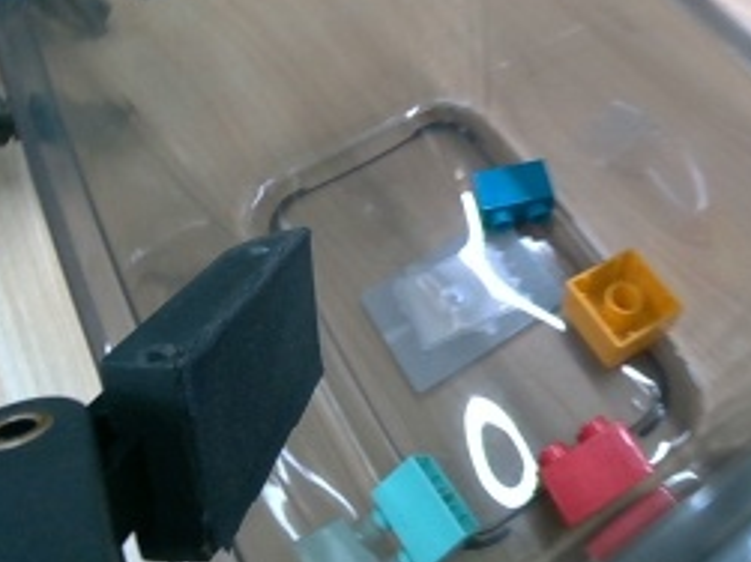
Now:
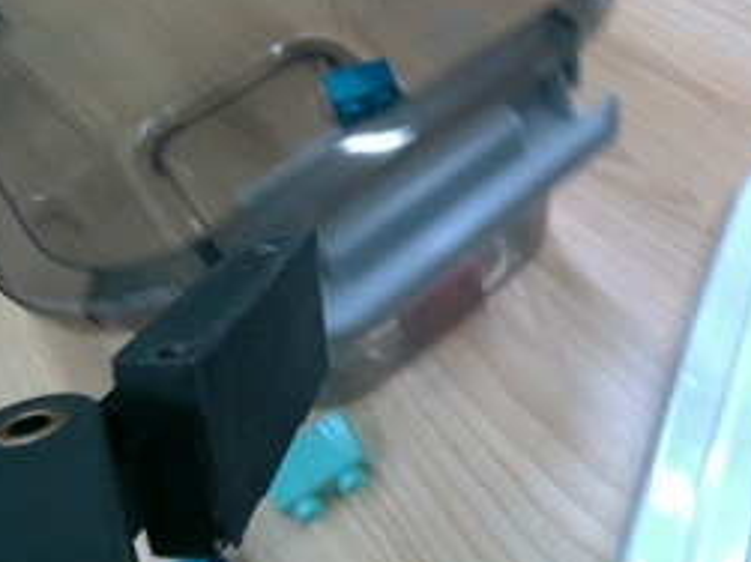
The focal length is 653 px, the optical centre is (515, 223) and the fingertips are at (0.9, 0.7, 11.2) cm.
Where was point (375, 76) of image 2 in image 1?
[530, 180]
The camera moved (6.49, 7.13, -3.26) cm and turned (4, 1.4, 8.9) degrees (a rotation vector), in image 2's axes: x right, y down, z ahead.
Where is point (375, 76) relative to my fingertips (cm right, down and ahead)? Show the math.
Same point in image 1: (530, 180)
Lens distortion: small
Corrected for the turn = (530, 180) rotated by (-4, -1.4, -8.9) degrees = (511, 225)
Shift in y = 225 - 76 = 149 px
Pixels from centre = 225 - 223 = 2 px
Depth = (focal length * move down - pixels from centre * move ahead) / shift = (653 * 7.13 - 2 * (-3.26)) / 149 = (4655.89 - (-6.52)) / 149 = 4662.41 / 149 = 31.3 cm
Right of the camera = (x - centre x) * depth / focal length = (375 - 515) * 31.3 / 653 = -6.7 cm
Down from the camera = (y - centre y) * depth / focal length = (76 - 223) * 31.3 / 653 = -7.0 cm
From the fingertips = (right, down, depth) - fingertips = (-6.7, -7.0, 31.3) - (0.9, 0.7, 11.2) = (-7.6, -7.7, 20.1) cm
Between the fingers? no
